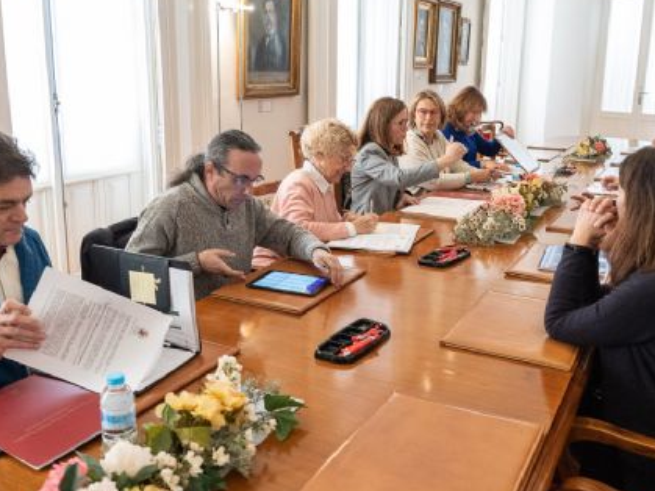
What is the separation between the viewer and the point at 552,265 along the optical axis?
2.40m

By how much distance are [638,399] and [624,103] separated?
9120mm

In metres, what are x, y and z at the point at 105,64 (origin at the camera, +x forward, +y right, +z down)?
(3.93, -1.36, -1.11)

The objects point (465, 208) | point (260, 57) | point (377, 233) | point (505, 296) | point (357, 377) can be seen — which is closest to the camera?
point (357, 377)

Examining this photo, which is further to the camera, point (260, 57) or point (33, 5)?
point (260, 57)

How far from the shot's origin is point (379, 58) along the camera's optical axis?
22.8 ft

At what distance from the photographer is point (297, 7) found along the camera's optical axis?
5.28 metres

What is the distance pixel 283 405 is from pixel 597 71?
9797mm

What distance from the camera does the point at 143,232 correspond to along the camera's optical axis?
2185 millimetres

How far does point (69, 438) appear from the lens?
123 cm

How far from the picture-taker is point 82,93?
382 cm

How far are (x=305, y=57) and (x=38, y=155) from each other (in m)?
2.64

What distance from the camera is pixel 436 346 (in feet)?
5.63

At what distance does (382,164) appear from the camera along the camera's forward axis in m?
3.53

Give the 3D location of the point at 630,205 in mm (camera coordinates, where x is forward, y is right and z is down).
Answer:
(1654, 768, -102)

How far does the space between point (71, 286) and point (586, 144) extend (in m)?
5.19

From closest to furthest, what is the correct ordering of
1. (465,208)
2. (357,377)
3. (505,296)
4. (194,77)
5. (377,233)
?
(357,377) < (505,296) < (377,233) < (465,208) < (194,77)

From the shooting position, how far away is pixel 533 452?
1.20 meters

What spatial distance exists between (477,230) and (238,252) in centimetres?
103

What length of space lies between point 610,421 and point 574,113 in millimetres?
8982

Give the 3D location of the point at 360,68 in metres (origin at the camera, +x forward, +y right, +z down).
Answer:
(6.89, 0.35, -1.90)

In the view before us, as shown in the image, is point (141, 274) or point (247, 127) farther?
point (247, 127)

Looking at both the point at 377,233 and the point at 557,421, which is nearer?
the point at 557,421
